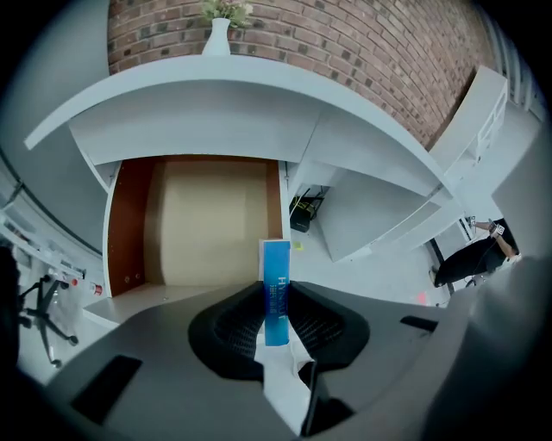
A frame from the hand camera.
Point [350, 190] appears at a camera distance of 0.71 m.
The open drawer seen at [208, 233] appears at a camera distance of 0.29 m.
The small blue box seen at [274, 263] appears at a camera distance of 0.10 m.
